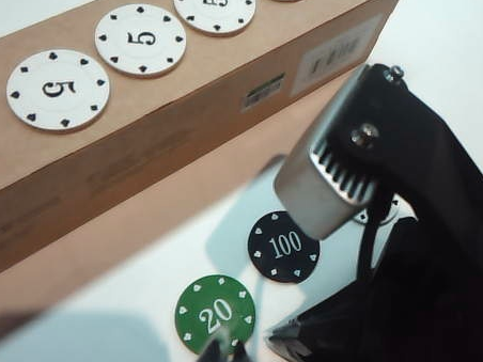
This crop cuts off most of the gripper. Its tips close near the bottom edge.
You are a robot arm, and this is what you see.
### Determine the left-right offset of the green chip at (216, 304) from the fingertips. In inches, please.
0.7 left

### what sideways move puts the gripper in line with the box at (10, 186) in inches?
3.4 left

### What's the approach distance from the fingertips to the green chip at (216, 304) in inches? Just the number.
4.3

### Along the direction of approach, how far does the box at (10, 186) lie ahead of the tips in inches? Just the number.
3.4

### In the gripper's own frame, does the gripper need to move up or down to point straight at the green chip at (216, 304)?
down

